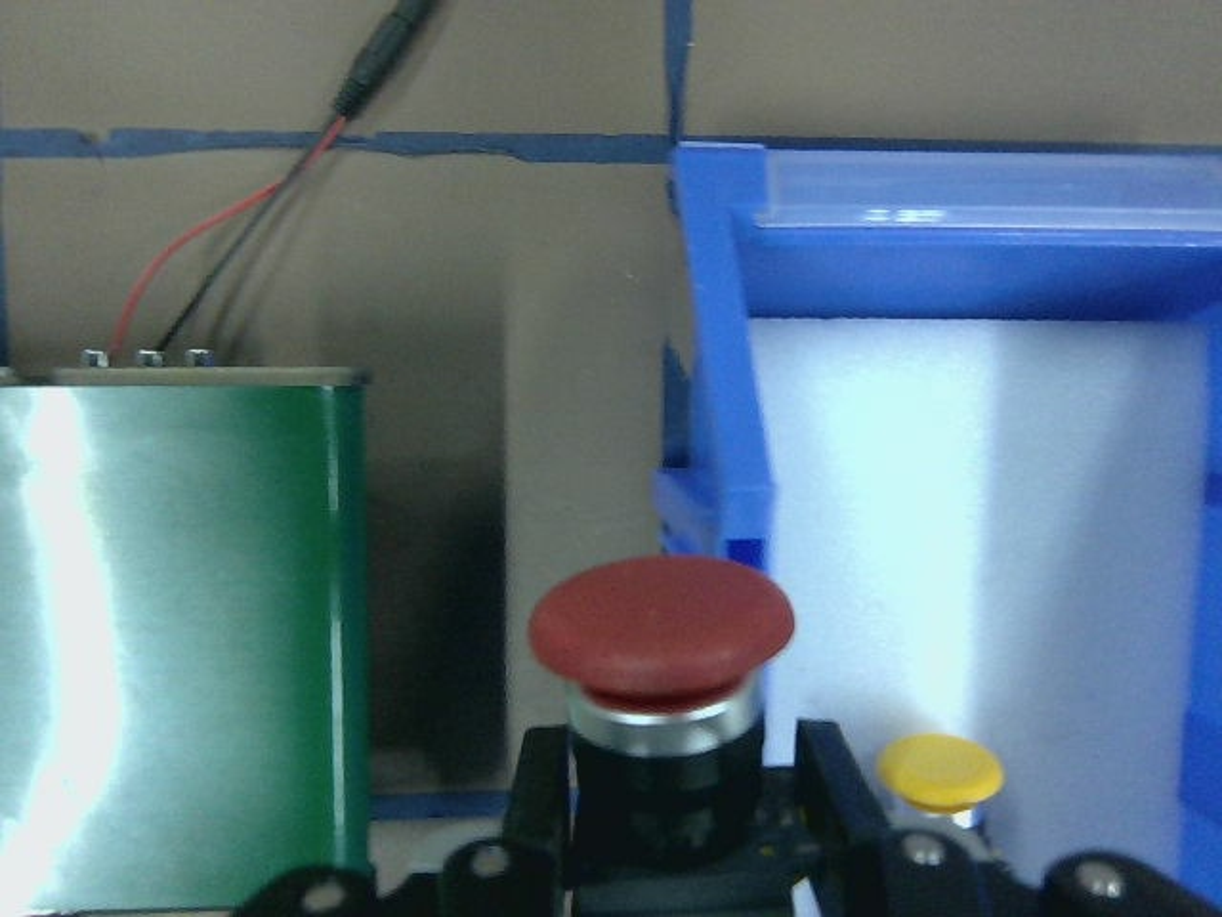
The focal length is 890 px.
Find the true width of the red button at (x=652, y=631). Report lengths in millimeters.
approximately 40 millimeters

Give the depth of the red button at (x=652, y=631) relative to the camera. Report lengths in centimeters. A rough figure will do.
approximately 13 centimeters

